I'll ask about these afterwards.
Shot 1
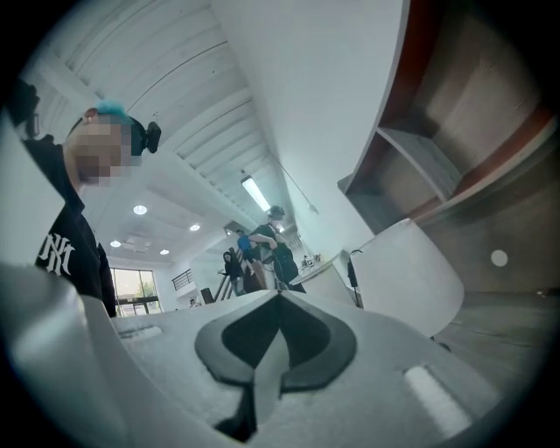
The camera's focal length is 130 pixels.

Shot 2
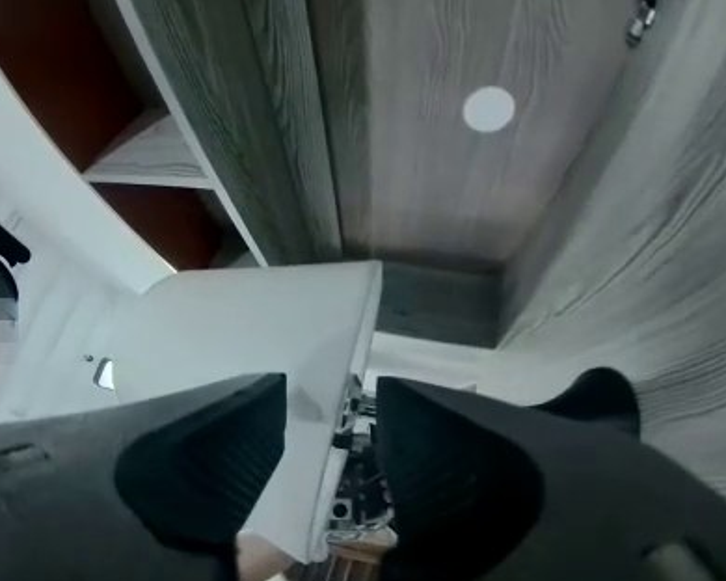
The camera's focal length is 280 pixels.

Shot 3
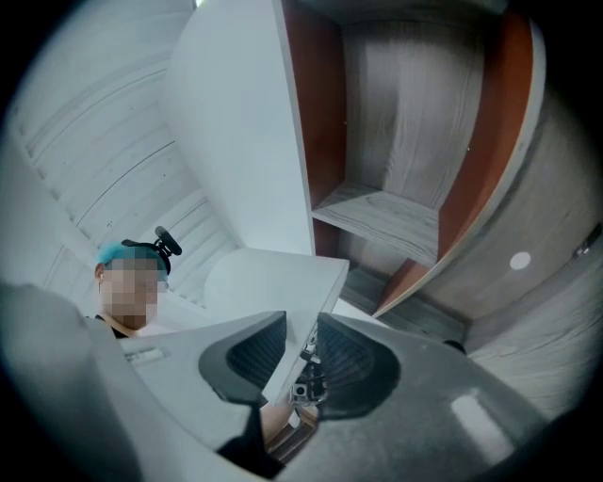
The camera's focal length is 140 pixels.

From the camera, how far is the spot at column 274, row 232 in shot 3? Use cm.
79.2 cm
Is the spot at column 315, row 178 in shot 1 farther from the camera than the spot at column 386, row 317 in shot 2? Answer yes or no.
yes
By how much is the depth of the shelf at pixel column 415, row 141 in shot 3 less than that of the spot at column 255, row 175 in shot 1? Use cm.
215.7 cm
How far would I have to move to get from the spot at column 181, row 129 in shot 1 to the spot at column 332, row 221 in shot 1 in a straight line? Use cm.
173.8 cm
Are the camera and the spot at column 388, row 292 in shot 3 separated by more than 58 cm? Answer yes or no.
no
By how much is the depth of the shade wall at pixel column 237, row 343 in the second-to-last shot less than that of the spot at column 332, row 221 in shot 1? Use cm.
106.7 cm
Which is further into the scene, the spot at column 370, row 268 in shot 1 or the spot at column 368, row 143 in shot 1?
the spot at column 368, row 143 in shot 1
